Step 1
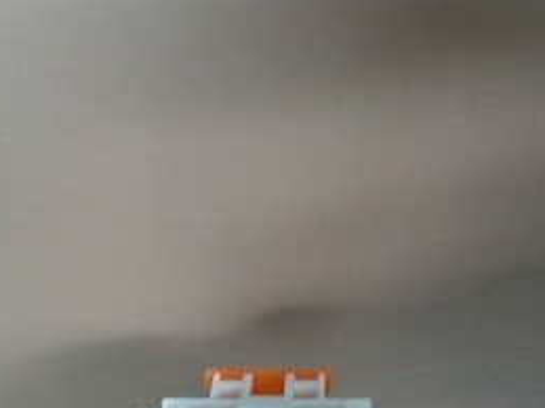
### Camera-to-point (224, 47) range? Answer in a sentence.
From the lens, point (224, 47) is about 6.6 inches away.

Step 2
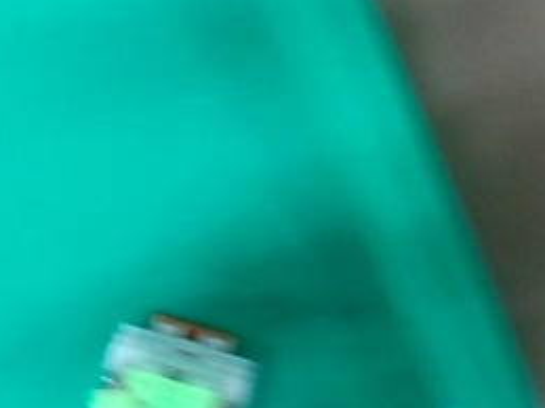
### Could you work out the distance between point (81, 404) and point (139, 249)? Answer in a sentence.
The Euclidean distance from point (81, 404) to point (139, 249) measures 2.2 inches.

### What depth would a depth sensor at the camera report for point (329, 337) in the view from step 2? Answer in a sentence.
Point (329, 337) in the view from step 2 has a depth from the camera of 9.4 inches.

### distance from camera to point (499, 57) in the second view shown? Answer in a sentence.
Point (499, 57) in the second view shown has a depth from the camera of 8.0 inches.

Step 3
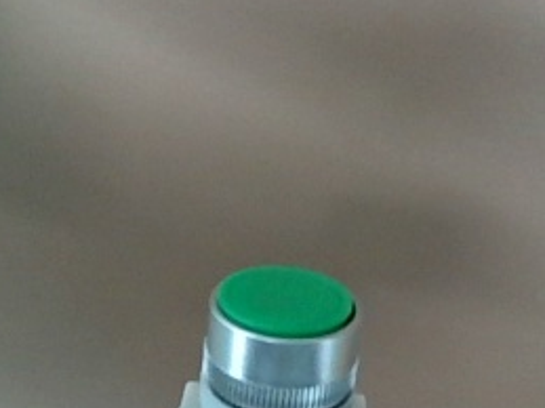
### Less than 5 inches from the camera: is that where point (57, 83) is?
Nope.

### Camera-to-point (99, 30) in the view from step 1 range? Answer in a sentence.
From where the picture was taken, point (99, 30) in the view from step 1 is about 6.7 inches away.

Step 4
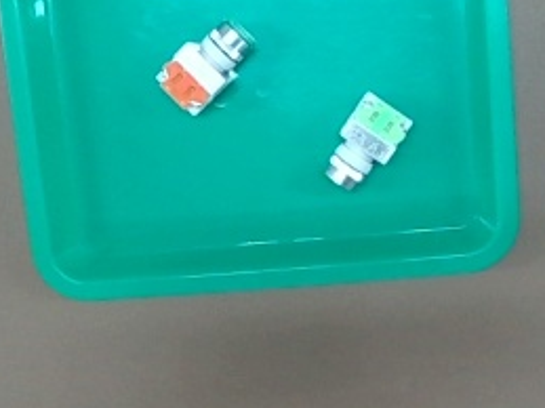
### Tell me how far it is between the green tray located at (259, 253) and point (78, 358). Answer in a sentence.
Taking depth into account, the green tray located at (259, 253) and point (78, 358) are 6.3 inches apart.

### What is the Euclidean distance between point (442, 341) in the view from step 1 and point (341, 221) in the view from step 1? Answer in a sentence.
Going straight from point (442, 341) in the view from step 1 to point (341, 221) in the view from step 1 covers 1.5 inches.

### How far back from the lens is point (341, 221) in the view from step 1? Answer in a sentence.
Point (341, 221) in the view from step 1 appears at a camera distance of 7.1 inches.

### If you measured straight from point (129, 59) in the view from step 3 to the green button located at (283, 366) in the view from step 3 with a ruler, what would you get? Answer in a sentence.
The estimated distance from the green button located at (283, 366) in the view from step 3 to point (129, 59) in the view from step 3 is 5.1 inches.

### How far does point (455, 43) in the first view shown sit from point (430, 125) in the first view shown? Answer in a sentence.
As the crow flies, point (430, 125) in the first view shown to point (455, 43) in the first view shown is 0.7 inches.

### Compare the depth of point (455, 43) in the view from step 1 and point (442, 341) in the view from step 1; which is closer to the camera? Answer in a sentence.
Of point (455, 43) in the view from step 1 and point (442, 341) in the view from step 1, the lower depth value goes to point (455, 43) in the view from step 1.

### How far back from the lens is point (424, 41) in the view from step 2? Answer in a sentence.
The camera is separated from point (424, 41) in the view from step 2 by 8.1 inches.

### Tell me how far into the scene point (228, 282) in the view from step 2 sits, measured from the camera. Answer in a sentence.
The distance between the lens and point (228, 282) in the view from step 2 is 9.3 inches.

